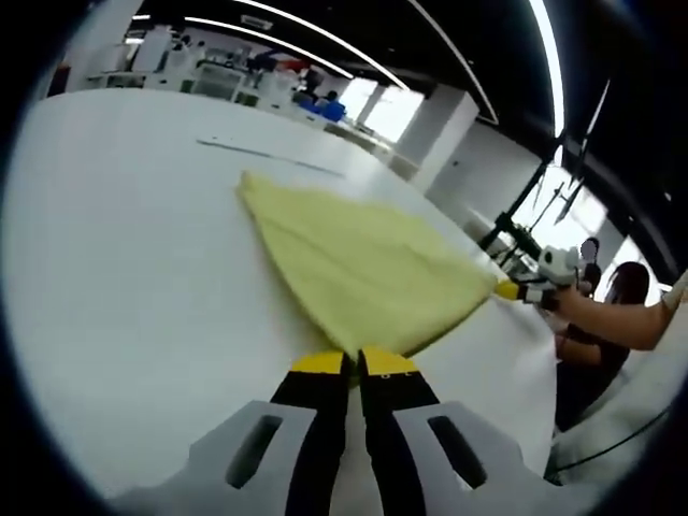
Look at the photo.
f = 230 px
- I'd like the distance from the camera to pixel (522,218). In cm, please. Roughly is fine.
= 350
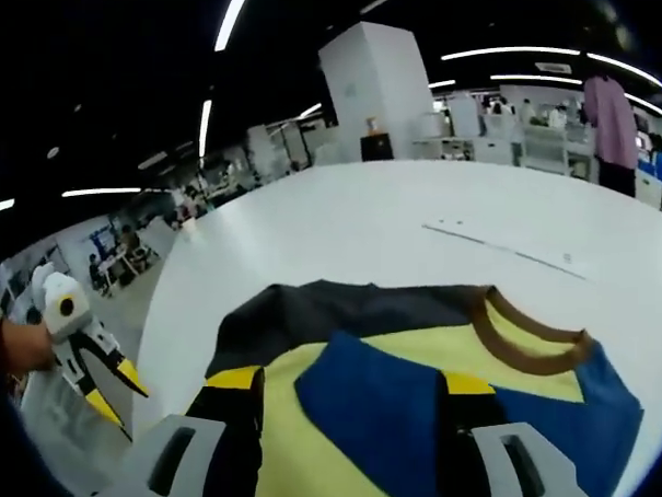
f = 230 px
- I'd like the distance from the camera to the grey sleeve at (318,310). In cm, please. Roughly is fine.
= 25
